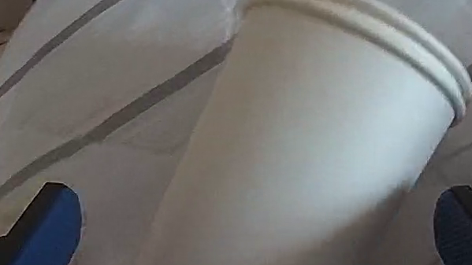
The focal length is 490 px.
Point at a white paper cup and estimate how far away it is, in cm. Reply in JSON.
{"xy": [335, 98], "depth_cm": 10.9}
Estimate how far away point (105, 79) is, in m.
0.20
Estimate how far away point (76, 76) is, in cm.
20.8
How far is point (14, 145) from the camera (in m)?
0.20
